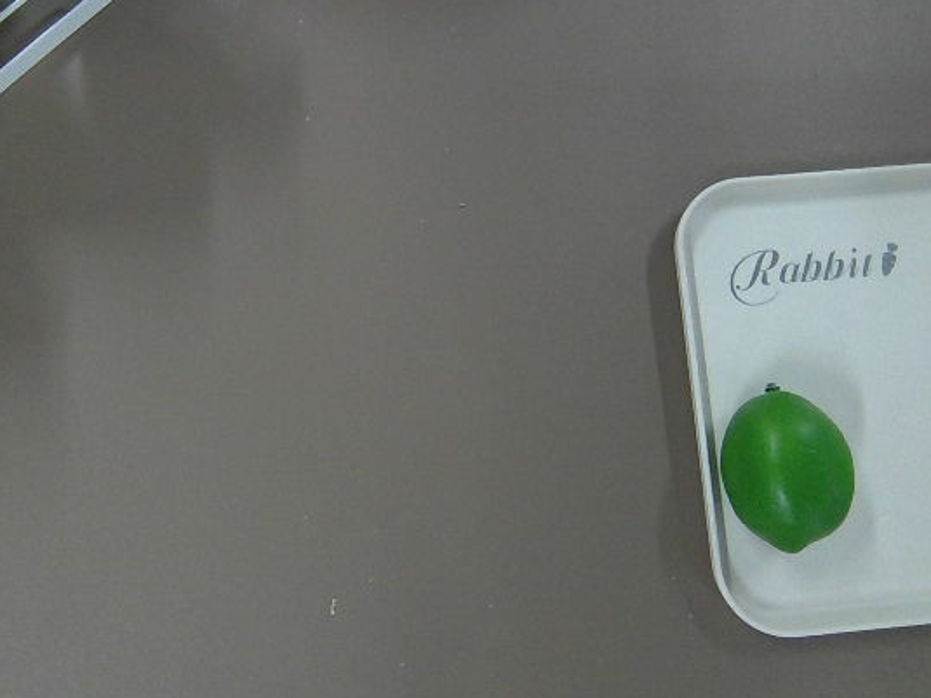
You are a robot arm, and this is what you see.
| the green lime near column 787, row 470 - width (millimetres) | 58 |
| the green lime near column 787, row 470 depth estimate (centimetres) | 35.4 |
